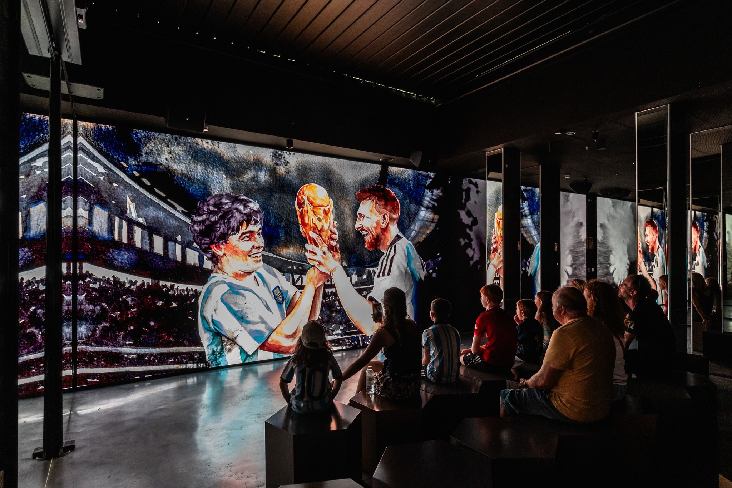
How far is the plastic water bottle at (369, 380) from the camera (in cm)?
324.0
